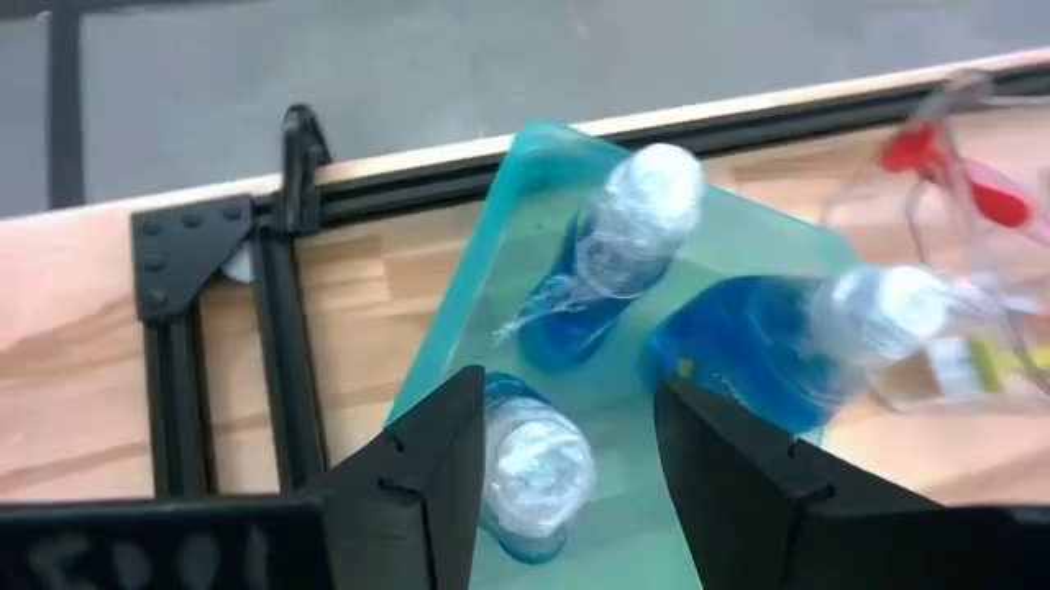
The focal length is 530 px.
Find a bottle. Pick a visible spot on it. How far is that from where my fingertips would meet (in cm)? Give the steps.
Where the fingertips would meet: pixel (579, 390), depth ≈ 11.0 cm
Bottle: pixel (632, 226), depth ≈ 16.4 cm
Forward = object depth - fingertip depth = 16.4 - 11.0 = 5.4 cm
Right of the fingertips ≈ 2.1 cm
Down from the fingertips ≈ -4.1 cm
Straight-line distance = sqrt(forward^2 + right^2 + down^2) = sqrt(5.4^2 + 2.1^2 + (-4.1)^2) = 7.1 cm
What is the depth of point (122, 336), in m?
0.306
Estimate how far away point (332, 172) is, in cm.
34.6
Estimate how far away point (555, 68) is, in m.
1.318
